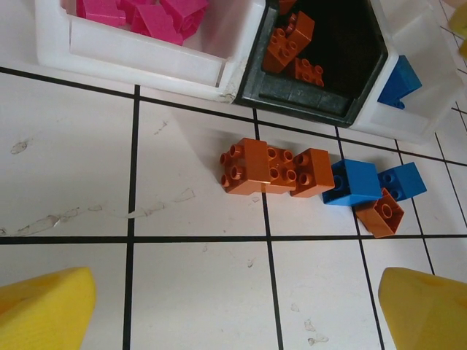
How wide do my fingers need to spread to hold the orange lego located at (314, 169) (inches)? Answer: 1.1 in.
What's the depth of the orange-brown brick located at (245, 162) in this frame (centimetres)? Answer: 19.3 cm.
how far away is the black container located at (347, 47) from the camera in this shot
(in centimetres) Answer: 26.2 cm.
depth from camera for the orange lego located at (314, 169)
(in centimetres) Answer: 21.9 cm.
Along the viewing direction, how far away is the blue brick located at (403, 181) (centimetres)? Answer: 26.9 cm.
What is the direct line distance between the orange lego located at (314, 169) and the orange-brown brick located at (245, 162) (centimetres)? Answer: 6.0 cm.
